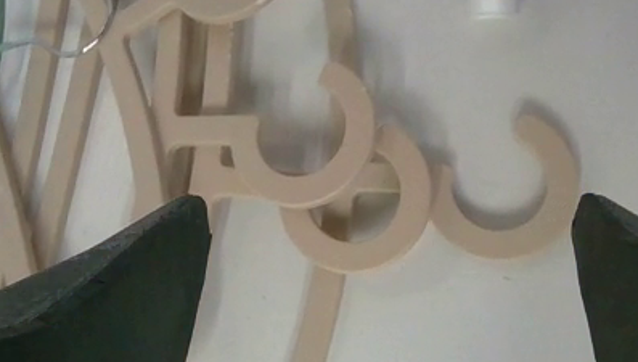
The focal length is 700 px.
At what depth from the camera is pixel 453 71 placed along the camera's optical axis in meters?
0.371

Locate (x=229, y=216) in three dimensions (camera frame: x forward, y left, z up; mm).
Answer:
(387, 47, -19)

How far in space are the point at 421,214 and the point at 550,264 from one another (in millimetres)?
69

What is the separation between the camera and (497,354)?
335mm

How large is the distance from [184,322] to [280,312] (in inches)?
9.24

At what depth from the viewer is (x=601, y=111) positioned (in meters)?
0.345

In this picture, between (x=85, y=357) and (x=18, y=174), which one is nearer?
(x=85, y=357)

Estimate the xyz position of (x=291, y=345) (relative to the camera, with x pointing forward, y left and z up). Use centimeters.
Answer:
(36.3, 1.3, -8.3)

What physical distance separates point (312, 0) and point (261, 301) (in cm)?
17.3

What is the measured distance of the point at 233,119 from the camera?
1.214 feet

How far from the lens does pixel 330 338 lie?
1.167 feet

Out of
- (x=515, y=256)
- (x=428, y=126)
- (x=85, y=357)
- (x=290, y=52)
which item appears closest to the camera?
(x=85, y=357)

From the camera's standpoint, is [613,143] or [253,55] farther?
[253,55]

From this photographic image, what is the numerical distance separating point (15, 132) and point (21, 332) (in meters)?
0.380

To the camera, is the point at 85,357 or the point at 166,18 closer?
the point at 85,357

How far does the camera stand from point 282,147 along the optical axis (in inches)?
15.28

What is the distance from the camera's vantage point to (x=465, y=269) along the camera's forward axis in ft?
1.139

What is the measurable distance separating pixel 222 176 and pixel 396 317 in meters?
0.115

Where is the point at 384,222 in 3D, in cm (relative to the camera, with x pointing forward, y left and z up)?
(36.0, -3.5, -2.1)

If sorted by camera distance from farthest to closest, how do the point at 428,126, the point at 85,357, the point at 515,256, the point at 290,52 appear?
the point at 290,52 > the point at 428,126 > the point at 515,256 > the point at 85,357

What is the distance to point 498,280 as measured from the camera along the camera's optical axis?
34.2 centimetres

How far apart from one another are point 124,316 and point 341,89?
0.255 metres

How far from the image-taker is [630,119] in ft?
1.115
